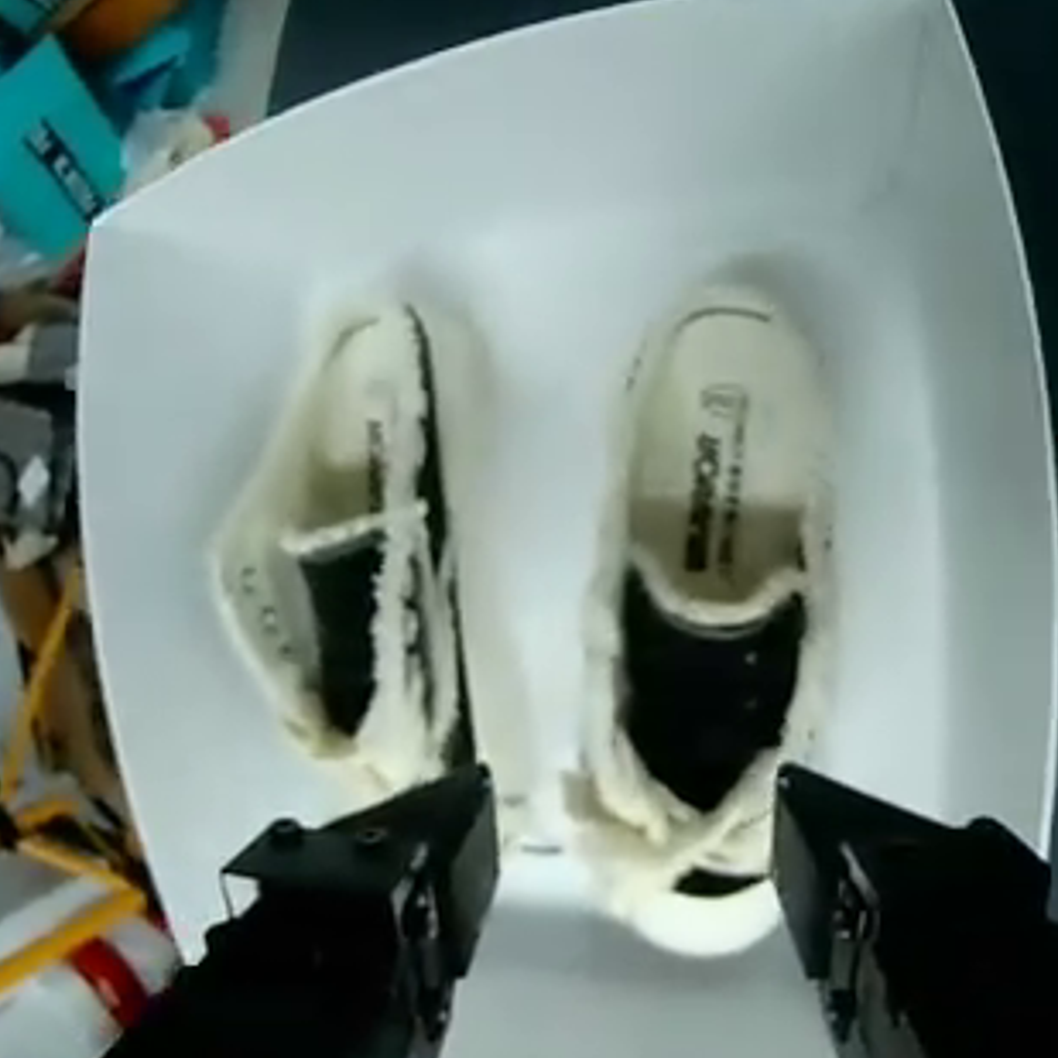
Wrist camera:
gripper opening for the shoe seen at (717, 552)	0.071 meters
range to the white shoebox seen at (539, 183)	0.256 meters
